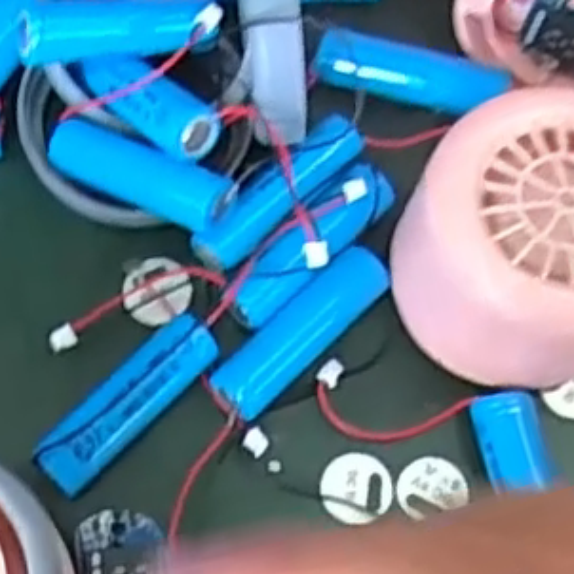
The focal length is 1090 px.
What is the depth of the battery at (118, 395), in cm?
25.1
